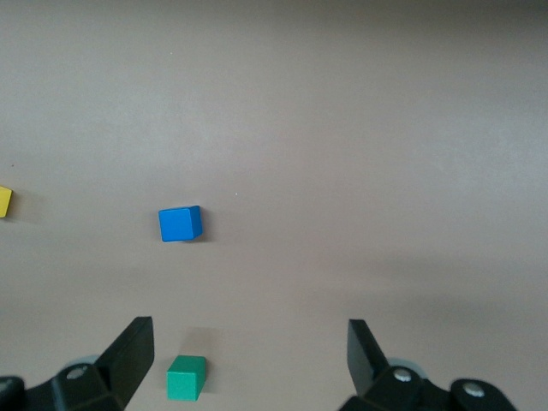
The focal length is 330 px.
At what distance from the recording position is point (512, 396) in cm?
54.3

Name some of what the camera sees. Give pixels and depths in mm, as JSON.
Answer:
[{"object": "blue block", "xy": [180, 223], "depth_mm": 500}]

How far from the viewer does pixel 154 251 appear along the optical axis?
55.9 cm

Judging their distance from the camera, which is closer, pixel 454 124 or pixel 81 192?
pixel 454 124

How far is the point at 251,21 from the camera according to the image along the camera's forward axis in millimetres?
519

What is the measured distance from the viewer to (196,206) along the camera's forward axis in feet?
1.755

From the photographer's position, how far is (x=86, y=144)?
0.551 metres

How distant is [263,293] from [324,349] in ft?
0.465

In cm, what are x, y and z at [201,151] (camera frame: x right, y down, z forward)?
(-12.1, -8.9, 54.0)

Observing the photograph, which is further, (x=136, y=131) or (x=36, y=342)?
(x=36, y=342)

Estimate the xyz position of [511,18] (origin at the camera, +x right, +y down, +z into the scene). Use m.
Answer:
(0.355, -0.284, 0.496)

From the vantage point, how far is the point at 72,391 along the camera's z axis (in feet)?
0.320

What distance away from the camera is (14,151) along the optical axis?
55.9 centimetres

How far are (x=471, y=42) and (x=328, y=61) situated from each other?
0.219m

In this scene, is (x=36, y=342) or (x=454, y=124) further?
(x=36, y=342)

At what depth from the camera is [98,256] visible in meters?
0.566

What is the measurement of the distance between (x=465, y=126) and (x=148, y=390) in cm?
69.4

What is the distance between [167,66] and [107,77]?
4.04 inches
